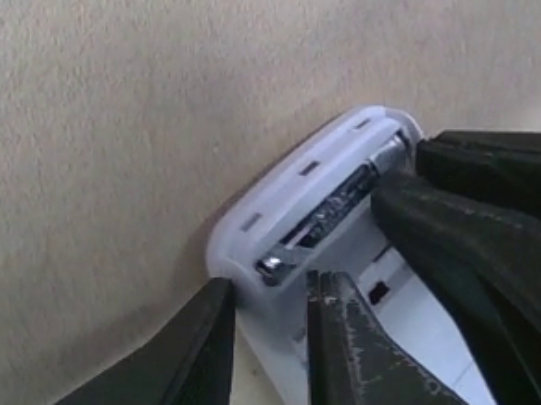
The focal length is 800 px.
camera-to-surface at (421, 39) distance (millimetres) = 181
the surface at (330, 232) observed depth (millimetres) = 159
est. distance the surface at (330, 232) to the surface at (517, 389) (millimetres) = 46
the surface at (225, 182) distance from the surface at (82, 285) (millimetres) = 34
